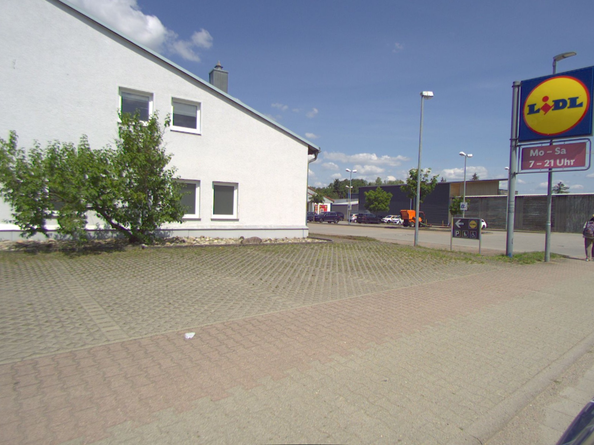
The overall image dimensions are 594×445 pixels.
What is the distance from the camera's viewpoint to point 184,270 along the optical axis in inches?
295

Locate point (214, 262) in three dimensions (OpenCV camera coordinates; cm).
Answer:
(-190, 89, 848)

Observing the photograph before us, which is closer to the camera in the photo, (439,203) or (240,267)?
(240,267)

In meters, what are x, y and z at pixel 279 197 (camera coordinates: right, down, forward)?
(-0.71, -1.01, 15.31)

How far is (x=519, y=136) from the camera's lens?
1196 cm

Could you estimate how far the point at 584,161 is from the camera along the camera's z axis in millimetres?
10675

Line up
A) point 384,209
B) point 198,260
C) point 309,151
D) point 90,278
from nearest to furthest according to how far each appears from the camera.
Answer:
point 90,278 → point 198,260 → point 309,151 → point 384,209

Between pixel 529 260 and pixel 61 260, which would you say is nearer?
pixel 61 260

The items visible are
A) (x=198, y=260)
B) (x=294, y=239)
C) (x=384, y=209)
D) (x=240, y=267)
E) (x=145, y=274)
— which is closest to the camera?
(x=145, y=274)

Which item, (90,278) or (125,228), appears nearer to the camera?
(90,278)

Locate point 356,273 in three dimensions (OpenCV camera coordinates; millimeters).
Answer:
(1294, 1057, 7952)

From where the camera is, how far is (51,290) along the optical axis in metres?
5.66

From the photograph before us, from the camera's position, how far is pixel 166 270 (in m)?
7.45

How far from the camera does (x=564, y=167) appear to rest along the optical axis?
36.2ft

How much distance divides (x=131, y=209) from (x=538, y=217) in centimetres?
5556

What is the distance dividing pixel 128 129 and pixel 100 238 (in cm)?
421

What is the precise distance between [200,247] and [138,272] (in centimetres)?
376

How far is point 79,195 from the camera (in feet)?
27.8

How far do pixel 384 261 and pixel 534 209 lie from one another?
52499 mm

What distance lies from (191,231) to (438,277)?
28.7 feet

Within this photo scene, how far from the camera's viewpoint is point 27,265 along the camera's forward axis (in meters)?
7.36

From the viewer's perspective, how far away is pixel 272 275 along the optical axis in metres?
7.41

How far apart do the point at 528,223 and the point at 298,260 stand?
178ft
